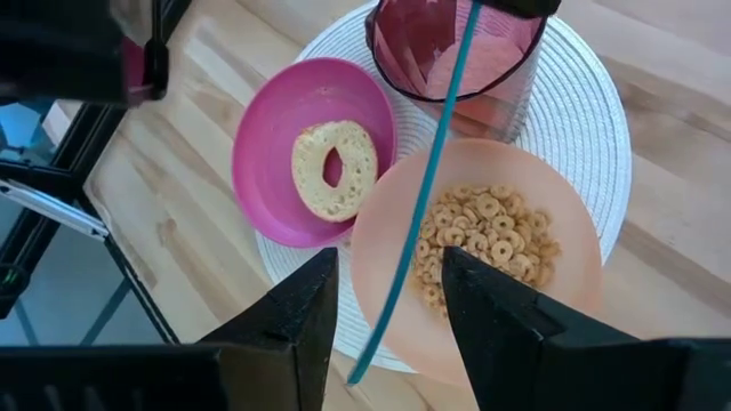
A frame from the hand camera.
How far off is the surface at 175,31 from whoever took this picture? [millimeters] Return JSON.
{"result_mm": 532}
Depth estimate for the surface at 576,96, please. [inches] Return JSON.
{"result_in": 11.8}
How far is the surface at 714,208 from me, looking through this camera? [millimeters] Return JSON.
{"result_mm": 257}
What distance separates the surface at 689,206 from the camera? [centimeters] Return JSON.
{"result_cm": 26.3}
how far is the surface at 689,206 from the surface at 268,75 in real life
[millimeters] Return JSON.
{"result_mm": 424}
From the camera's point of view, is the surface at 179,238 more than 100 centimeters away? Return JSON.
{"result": false}
